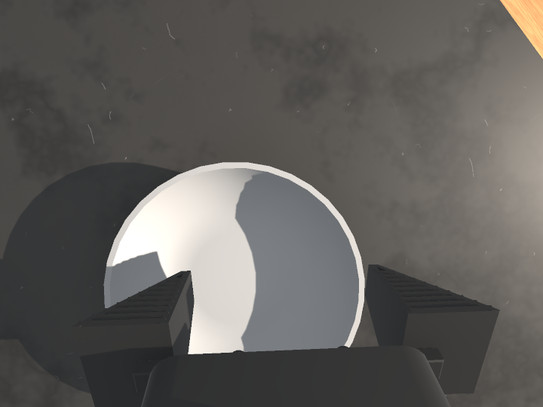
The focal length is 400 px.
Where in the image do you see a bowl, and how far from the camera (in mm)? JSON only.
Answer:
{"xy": [245, 258], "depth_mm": 232}

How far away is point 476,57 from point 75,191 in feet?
0.806

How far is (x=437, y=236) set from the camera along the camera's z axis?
0.242 metres

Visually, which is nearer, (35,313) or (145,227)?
(145,227)

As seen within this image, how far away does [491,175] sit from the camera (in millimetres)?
240

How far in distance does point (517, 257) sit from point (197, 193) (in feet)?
0.650

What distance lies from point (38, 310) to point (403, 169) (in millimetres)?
230

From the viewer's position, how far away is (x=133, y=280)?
0.706 ft

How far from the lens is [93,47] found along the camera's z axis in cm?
22.1

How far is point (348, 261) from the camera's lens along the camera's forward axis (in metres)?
0.213

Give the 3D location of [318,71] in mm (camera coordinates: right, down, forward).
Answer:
(27, -76, 230)

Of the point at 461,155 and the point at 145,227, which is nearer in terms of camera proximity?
the point at 145,227

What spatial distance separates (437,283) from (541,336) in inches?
3.02

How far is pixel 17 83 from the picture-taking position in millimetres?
221

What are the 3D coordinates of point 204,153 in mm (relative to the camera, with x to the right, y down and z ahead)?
(-39, -29, 230)

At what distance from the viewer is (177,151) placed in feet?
0.750

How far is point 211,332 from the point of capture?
234 millimetres
